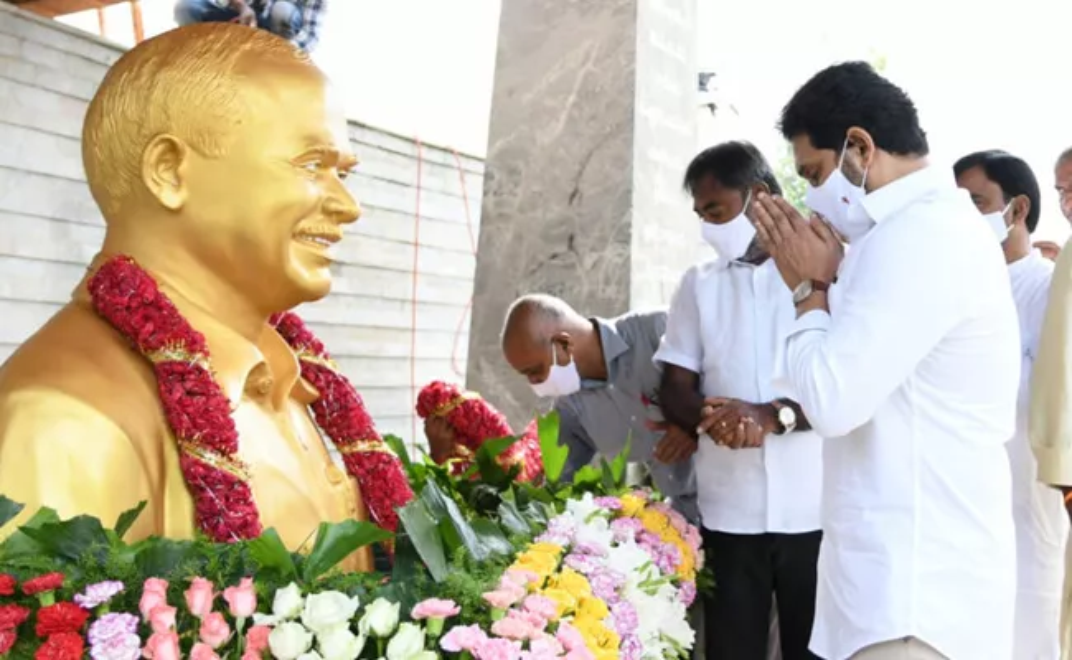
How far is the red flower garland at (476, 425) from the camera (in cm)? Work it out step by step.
Edge pixels: (415, 409), (542, 462)
Physical span ≈ 34.8 cm
Span in pixels = √((542 − 415)² + (462 − 409)²) = 138 px
Focal length ≈ 1100 px
Distance = focal length × physical span ÷ span in pixels = 1100 × 34.8 ÷ 138 = 277.4 cm
